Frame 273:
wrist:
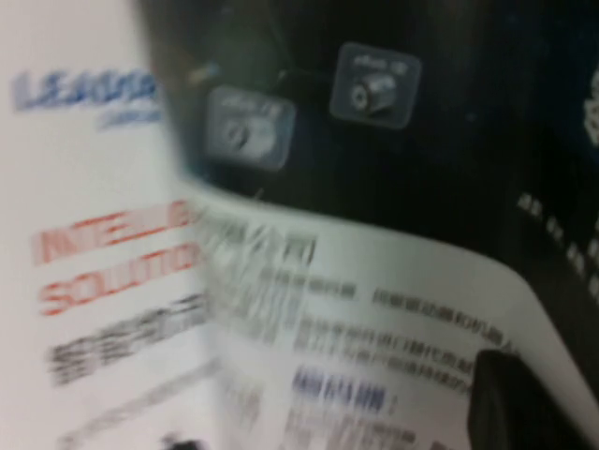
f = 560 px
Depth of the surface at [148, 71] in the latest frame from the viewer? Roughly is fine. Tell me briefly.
Approximately 116 mm.

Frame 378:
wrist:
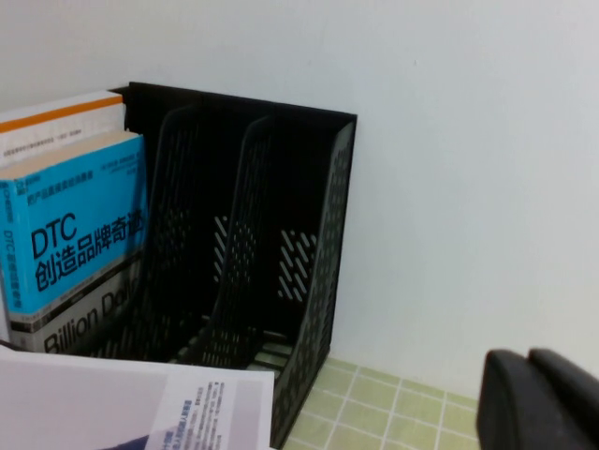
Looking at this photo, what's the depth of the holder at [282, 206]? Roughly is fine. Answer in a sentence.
It's about 535 mm away.

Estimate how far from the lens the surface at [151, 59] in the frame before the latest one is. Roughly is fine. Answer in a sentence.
It's 115 mm away.

